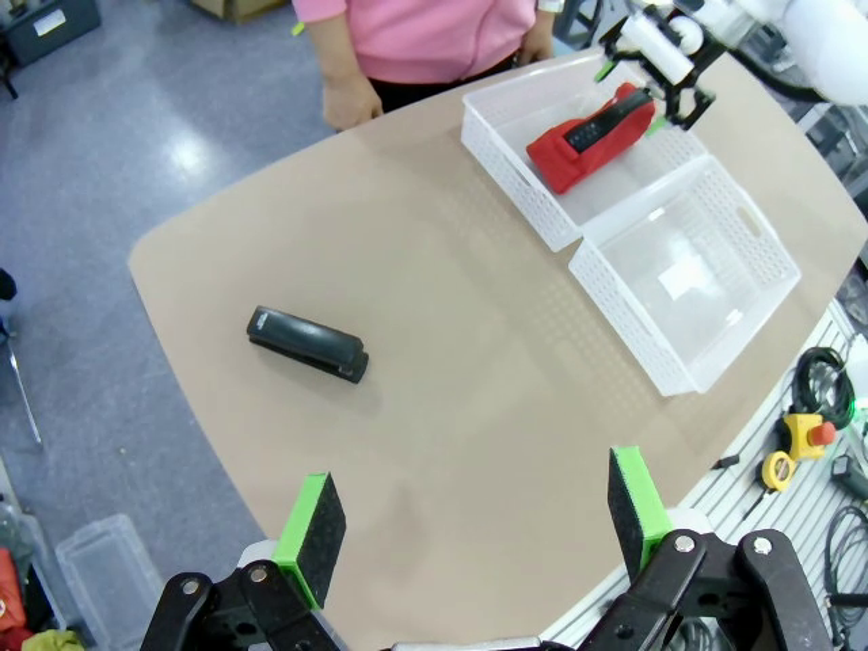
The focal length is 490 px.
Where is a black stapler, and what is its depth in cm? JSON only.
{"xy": [327, 349], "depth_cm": 43.2}
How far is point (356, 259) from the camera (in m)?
0.525
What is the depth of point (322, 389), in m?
0.475
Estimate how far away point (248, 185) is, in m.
0.533
